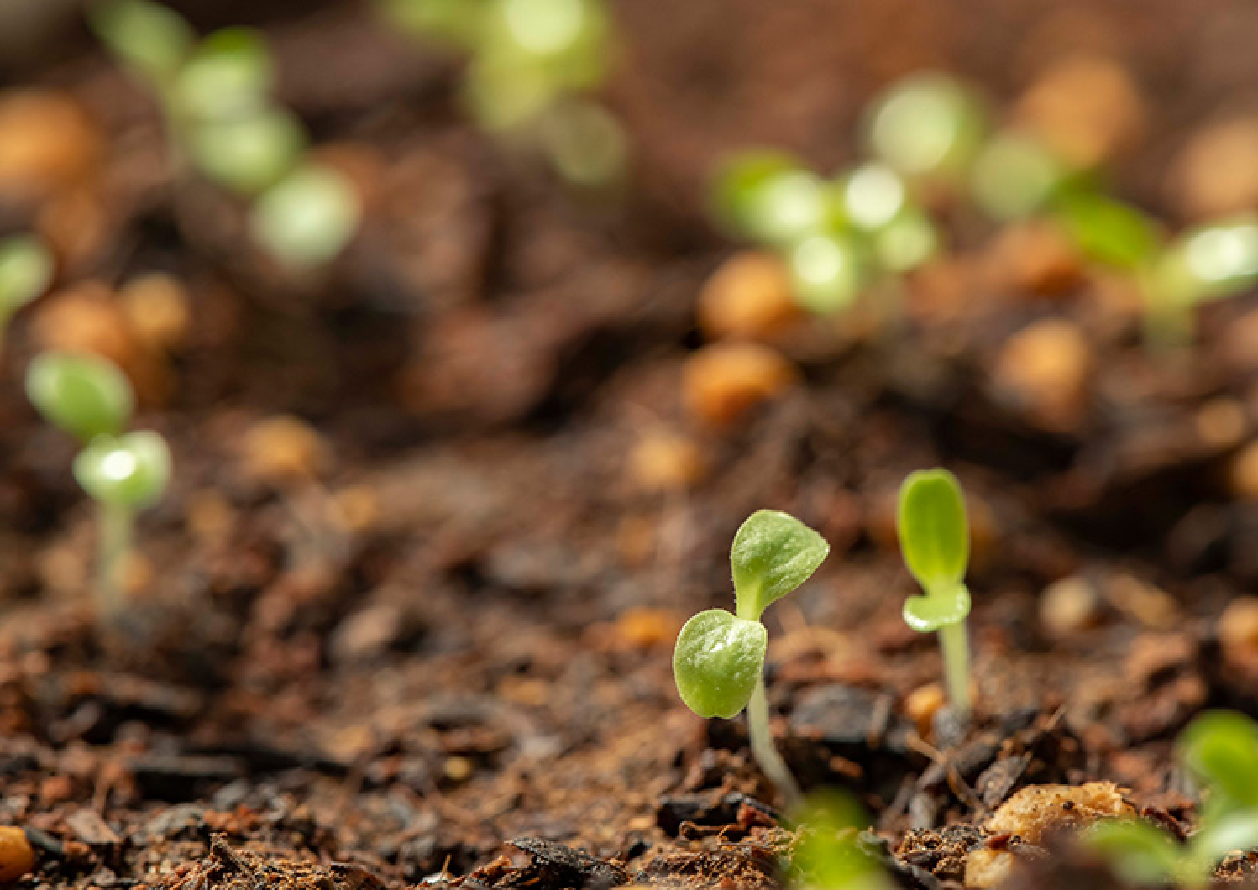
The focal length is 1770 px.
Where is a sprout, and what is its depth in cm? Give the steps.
Location: (744, 638)
Opposite edges: (765, 773), (771, 511)
Span in pixels = √((771 - 765)² + (773 - 511)²) = 262 px
Physical span ≈ 1.6 cm
Distance = focal length · physical span / span in pixels = 1770 · 1.6 / 262 = 10.8 cm
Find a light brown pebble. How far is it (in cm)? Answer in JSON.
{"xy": [733, 380], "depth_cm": 14.8}
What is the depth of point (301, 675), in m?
0.135
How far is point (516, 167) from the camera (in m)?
0.191
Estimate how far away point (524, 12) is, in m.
0.182
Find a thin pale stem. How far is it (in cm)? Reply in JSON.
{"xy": [768, 748], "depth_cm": 11.0}
